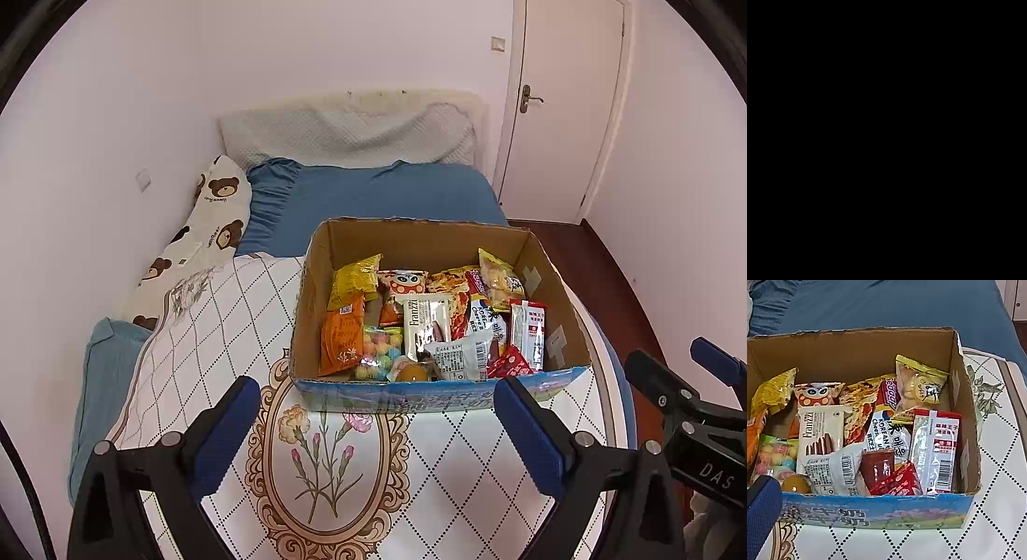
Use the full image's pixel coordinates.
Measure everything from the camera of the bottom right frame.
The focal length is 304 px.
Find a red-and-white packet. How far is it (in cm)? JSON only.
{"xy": [937, 452], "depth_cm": 35.2}
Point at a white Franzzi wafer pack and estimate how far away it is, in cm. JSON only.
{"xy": [818, 429], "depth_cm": 37.8}
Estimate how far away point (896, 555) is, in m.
0.306
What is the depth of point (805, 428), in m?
0.379
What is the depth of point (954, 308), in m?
1.209
